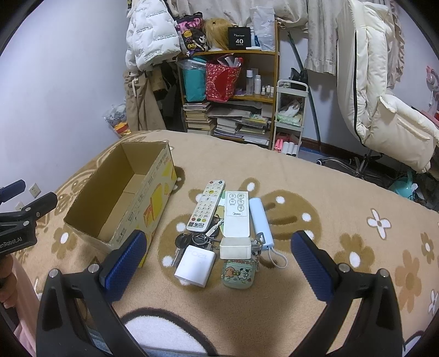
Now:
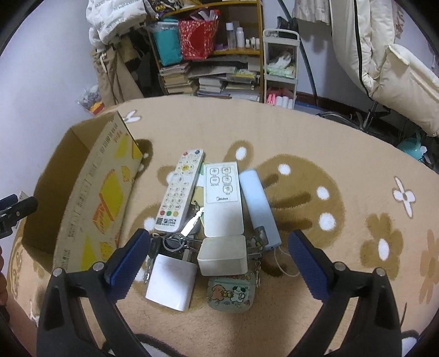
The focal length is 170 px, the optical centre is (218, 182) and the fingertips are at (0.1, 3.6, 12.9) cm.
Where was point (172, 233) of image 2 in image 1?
[200, 232]
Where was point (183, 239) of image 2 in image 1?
[206, 238]
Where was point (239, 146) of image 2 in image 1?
[250, 181]
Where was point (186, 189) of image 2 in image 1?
[212, 205]
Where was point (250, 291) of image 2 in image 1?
[251, 272]
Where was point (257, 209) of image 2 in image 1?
[259, 223]
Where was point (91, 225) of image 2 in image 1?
[141, 217]
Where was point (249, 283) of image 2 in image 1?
[251, 267]
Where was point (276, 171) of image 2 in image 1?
[274, 201]
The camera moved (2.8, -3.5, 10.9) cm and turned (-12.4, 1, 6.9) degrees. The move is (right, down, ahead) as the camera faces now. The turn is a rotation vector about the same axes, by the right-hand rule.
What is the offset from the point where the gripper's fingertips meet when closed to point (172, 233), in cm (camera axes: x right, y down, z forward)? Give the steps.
Same point in image 1: (200, 232)
Lens distortion: small
Without the rotation = (200, 232) rotated by (12.4, -1, -6.9) degrees = (202, 196)
Disparity in y = 196 - 233 = -37 px
Pixels from centre = 196 - 182 = 14 px
Depth = (focal length * move down - pixels from centre * move ahead) / disparity = (170 * (-3.5) - 14 * 10.9) / (-37) = (-595 - 152.6) / (-37) = -747.6 / (-37) = 20.2 cm
Right of the camera ~ -5.8 cm
Down from the camera ~ 6.4 cm
Offset = (right, down, depth) - fingertips = (-5.8, 6.4, 20.2) - (0.1, 3.6, 12.9) = (-5.9, 2.8, 7.3) cm
Between the fingers? no
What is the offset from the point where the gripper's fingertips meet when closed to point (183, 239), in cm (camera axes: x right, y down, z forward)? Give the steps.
Same point in image 1: (206, 238)
Lens distortion: small
Without the rotation = (206, 238) rotated by (12.4, -1, -6.9) degrees = (208, 201)
Disparity in y = 201 - 239 = -38 px
Pixels from centre = 201 - 182 = 19 px
Depth = (focal length * move down - pixels from centre * move ahead) / disparity = (170 * (-3.5) - 19 * 10.9) / (-38) = (-595 - 207.1) / (-38) = -802.1 / (-38) = 21.1 cm
Right of the camera ~ -4.6 cm
Down from the camera ~ 7.5 cm
Offset = (right, down, depth) - fingertips = (-4.6, 7.5, 21.1) - (0.1, 3.6, 12.9) = (-4.7, 3.9, 8.2) cm
Between the fingers? no
